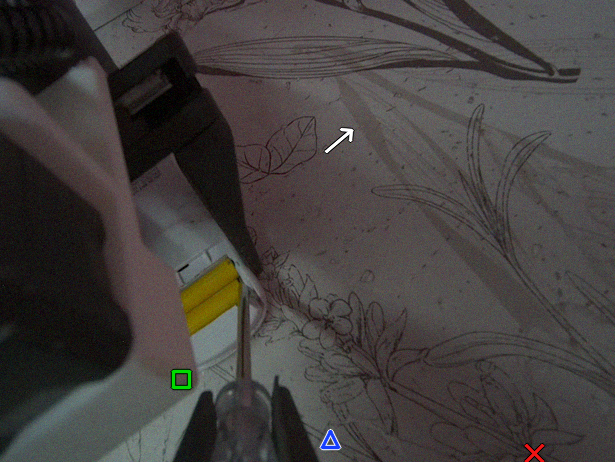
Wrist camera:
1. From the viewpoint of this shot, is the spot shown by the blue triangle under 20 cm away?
Yes
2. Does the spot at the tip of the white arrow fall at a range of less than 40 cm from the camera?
Yes
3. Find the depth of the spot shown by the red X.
Around 14.2 cm
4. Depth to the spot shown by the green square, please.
Around 5.4 cm
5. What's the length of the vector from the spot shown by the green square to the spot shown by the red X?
Around 14.1 cm
